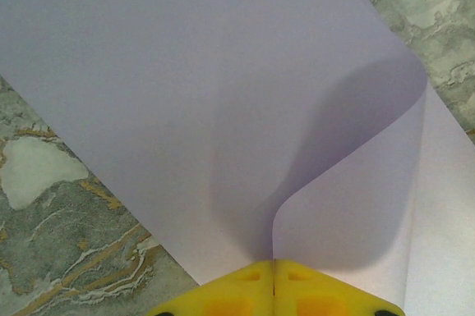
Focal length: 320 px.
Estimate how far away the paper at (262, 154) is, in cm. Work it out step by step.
Real span ~ 9.9 cm
Endpoints: (164, 246), (392, 34)
Span in pixels = sqrt((392 - 164)**2 + (246 - 34)**2) = 311 px
Depth = focal length * real span / span in pixels = 320 * 9.9 / 311 = 10.2 cm
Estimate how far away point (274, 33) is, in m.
0.099
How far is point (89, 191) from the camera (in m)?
0.090
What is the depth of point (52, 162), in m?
0.088
